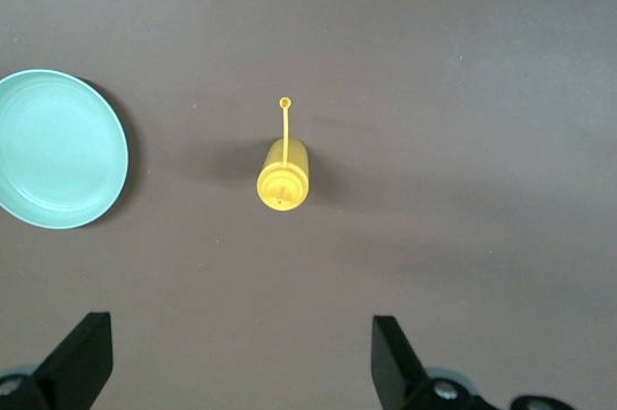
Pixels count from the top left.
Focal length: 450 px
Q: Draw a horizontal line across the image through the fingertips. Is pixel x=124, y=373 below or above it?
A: below
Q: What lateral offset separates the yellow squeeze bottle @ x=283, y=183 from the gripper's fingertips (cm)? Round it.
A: 2 cm right
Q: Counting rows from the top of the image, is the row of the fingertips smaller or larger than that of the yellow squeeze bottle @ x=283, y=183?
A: larger
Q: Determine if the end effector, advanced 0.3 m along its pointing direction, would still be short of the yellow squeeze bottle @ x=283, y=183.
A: no
